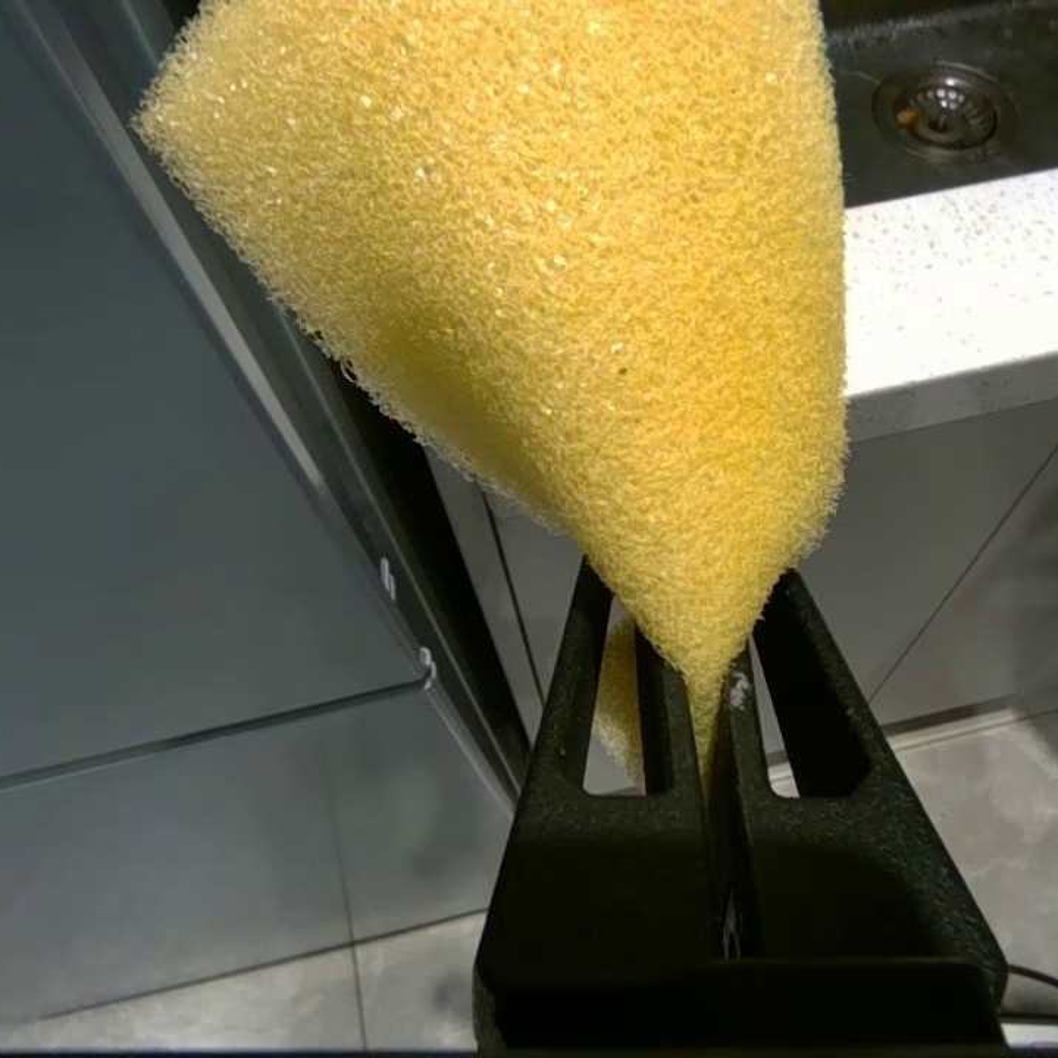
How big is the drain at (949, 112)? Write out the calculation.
Physical size ~ 11.1 cm
Edge pixels: (876, 112), (1013, 112)
Size in pixels = 1013 - 876 = 137 px
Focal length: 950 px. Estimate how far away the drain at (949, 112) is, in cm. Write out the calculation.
Depth = focal length * physical size / size in pixels = 950 * 11.1 / 137 = 77.0 cm
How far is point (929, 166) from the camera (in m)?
0.772
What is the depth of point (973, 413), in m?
0.428
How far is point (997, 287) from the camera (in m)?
0.415
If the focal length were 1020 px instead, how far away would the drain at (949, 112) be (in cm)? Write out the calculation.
Depth = focal length * physical size / size in pixels = 1020 * 11.1 / 137 = 82.6 cm
